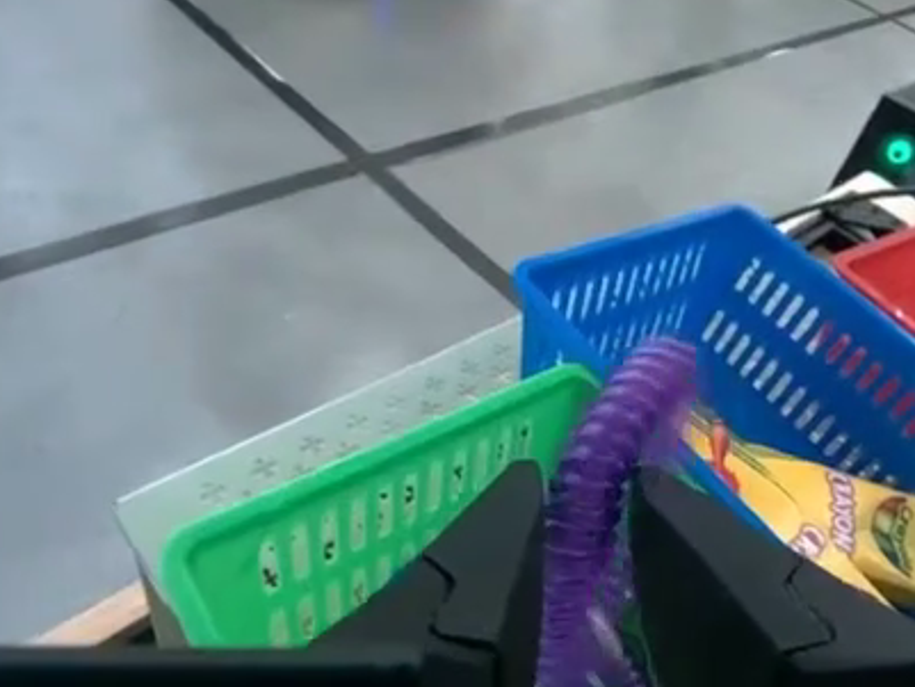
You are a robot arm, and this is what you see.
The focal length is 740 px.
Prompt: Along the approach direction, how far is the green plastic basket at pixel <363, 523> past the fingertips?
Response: approximately 4.9cm

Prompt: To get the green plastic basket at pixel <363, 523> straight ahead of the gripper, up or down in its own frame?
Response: down

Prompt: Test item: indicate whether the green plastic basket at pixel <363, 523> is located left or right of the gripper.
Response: left

